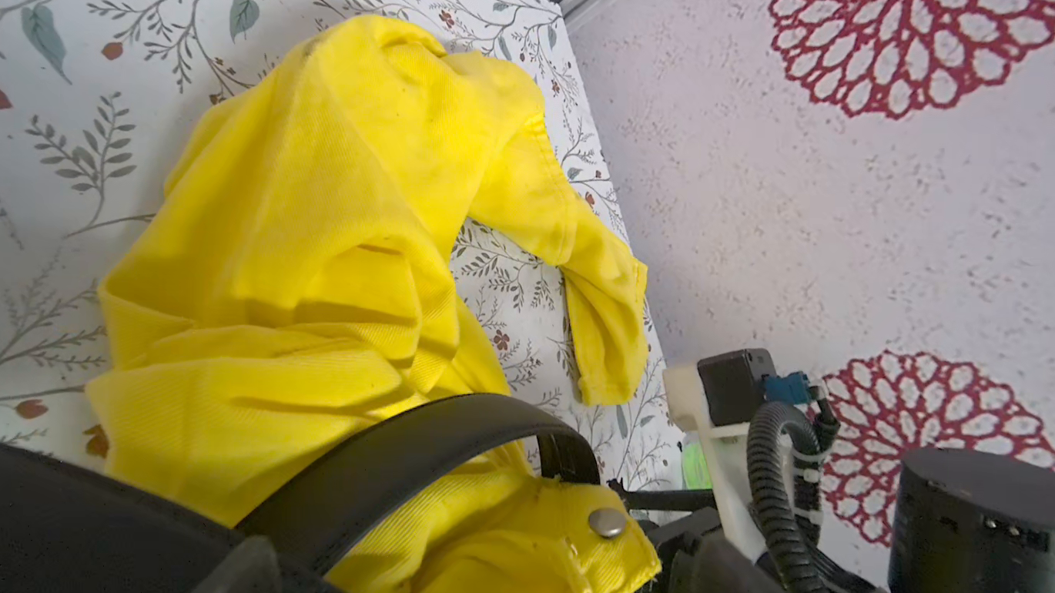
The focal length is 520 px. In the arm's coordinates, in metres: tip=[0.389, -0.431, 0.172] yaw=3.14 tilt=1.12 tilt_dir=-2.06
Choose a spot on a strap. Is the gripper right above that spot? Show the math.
Strap: pixel (382, 466)
Spot straight below the gripper: (203, 552)
Error right in the picture ≈ 0.025 m
Error up in the picture ≈ 0.024 m
Picture right, in the arm's axes = (cos(yaw), sin(yaw)) = (cos(3.14), sin(3.14)) = (-1.000, 0.002)
Picture up, in the arm's axes = (-sin(yaw), cos(yaw)) = (-0.002, -1.000)
Move = error right × picture right + error up × picture up = 0.025 × (-1.000, 0.002) + 0.024 × (-0.002, -1.000) = (-0.025, -0.024) m
Target = tip + move = (0.389, -0.431) + (-0.025, -0.024) = (0.364, -0.455) m
Distance to move = √((-0.025)² + (-0.024)²) = 0.035 m
Lined up (within 0.02 m)? 0.035 ≥ 0.02, so no
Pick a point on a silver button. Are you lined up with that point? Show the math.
Silver button: pixel (607, 520)
Spot straight below the gripper: (203, 552)
Error right in the picture ≈ 0.124 m
Error up in the picture ≈ 0.009 m
Picture right, in the arm's axes = (cos(yaw), sin(yaw)) = (cos(3.14), sin(3.14)) = (-1.000, 0.002)
Picture up, in the arm's axes = (-sin(yaw), cos(yaw)) = (-0.002, -1.000)
Move = error right × picture right + error up × picture up = 0.124 × (-1.000, 0.002) + 0.009 × (-0.002, -1.000) = (-0.124, -0.009) m
Target = tip + move = (0.389, -0.431) + (-0.124, -0.009) = (0.265, -0.440) m
Distance to move = √((-0.124)² + (-0.009)²) = 0.124 m
Lined up (within 0.02 m)? 0.124 ≥ 0.02, so no
